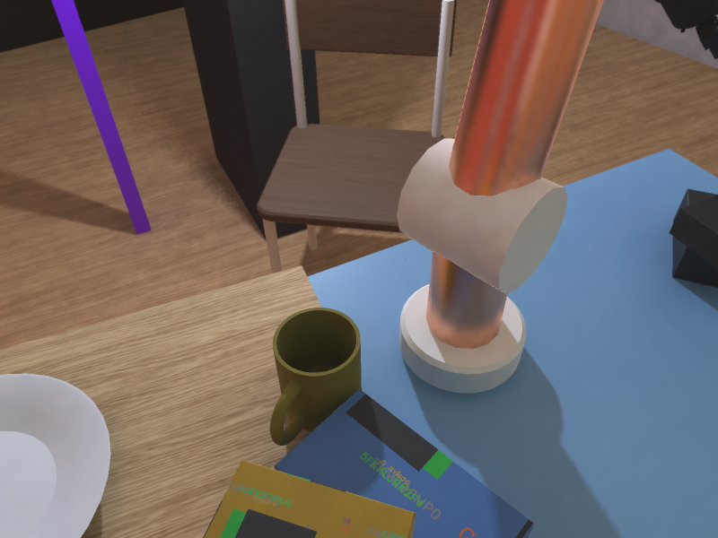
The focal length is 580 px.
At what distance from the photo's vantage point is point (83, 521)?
40.3 centimetres

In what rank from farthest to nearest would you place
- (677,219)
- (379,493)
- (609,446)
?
(677,219) → (609,446) → (379,493)

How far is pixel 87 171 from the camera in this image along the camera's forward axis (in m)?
2.321

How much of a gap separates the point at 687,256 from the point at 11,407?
62.6 centimetres

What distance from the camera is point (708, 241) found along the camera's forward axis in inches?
21.13

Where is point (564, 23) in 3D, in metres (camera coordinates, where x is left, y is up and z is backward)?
(-0.114, 0.137, -0.325)

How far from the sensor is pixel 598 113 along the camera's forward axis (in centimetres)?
259.2

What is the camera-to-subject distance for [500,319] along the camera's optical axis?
483 mm

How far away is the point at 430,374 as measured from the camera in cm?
49.1

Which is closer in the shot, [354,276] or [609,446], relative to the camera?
[609,446]

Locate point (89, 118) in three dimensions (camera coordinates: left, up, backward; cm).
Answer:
(121.0, 67.5, -262.3)

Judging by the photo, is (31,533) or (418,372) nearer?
(31,533)

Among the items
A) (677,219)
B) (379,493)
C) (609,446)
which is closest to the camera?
(379,493)

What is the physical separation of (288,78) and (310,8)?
259mm

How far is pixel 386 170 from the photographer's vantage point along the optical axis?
1.491m

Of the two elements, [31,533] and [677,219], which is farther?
[677,219]

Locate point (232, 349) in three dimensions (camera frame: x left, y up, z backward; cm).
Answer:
(11.5, -7.3, -53.4)

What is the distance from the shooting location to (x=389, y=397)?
19.50 inches

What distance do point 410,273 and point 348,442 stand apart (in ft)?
0.752

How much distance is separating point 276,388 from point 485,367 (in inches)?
6.96

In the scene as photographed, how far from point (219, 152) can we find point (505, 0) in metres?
2.063

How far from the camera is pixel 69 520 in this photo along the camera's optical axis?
409 mm

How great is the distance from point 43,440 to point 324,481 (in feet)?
0.780
